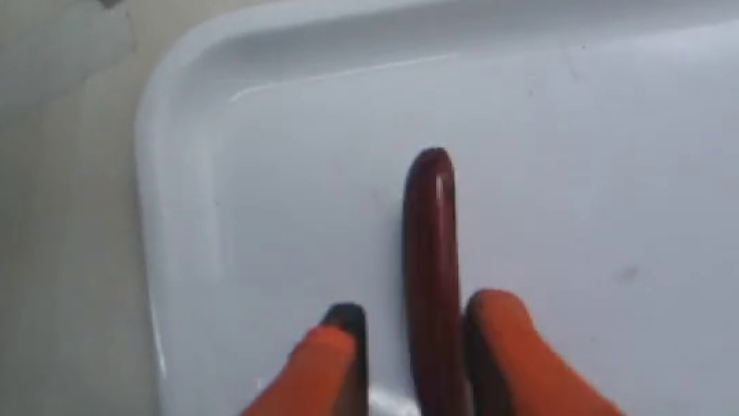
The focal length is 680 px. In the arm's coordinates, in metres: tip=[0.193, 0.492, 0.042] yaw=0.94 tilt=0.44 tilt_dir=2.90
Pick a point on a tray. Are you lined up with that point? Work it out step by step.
Tray: pixel (663, 142)
Where the gripper would land: (437, 335)
Offset right in the picture ≈ 0.050 m
Offset up in the picture ≈ 0.042 m
Picture right, in the arm's axes = (cos(yaw), sin(yaw)) = (cos(0.94), sin(0.94)) = (0.590, 0.808)
Picture up, in the arm's axes = (-sin(yaw), cos(yaw)) = (-0.808, 0.590)
Move = offset right × picture right + offset up × picture up = 0.050 × (0.590, 0.808) + 0.042 × (-0.808, 0.590) = (-0.004, 0.065) m
Goal = tip + move = (0.193, 0.492) + (-0.004, 0.065) = (0.189, 0.557) m
Length of the move = √((-0.004)² + 0.065²) = 0.065 m
Lined up (within 0.02 m)? 0.065 ≥ 0.02, so no
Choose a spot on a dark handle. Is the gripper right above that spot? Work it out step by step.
Dark handle: pixel (431, 238)
Where the gripper would land: (437, 335)
Offset right in the picture ≈ -0.002 m
Offset up in the picture ≈ 0.020 m
Picture right, in the arm's axes = (cos(yaw), sin(yaw)) = (cos(0.94), sin(0.94)) = (0.590, 0.808)
Picture up, in the arm's axes = (-sin(yaw), cos(yaw)) = (-0.808, 0.590)
Move = offset right × picture right + offset up × picture up = -0.002 × (0.590, 0.808) + 0.020 × (-0.808, 0.590) = (-0.017, 0.010) m
Goal = tip + move = (0.193, 0.492) + (-0.017, 0.010) = (0.176, 0.502) m
Length of the move = √((-0.017)² + 0.010²) = 0.01972 m
Lined up (within 0.02 m)? 0.01972 < 0.02, so yes
